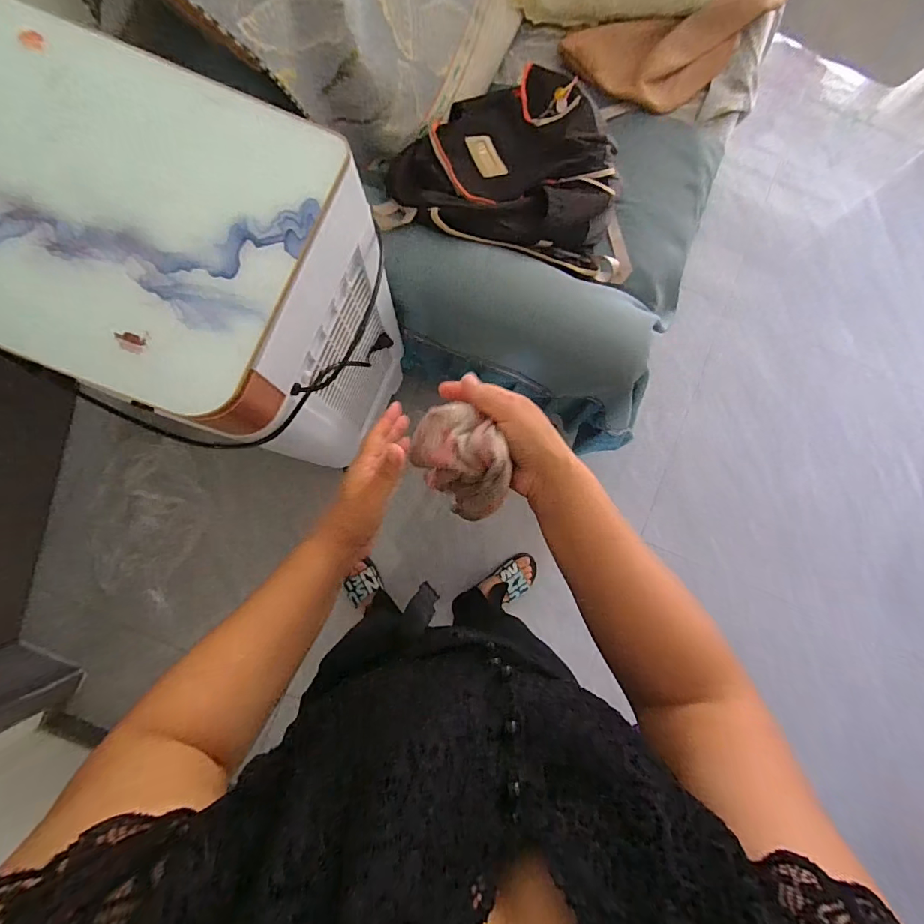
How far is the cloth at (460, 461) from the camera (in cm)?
39.7
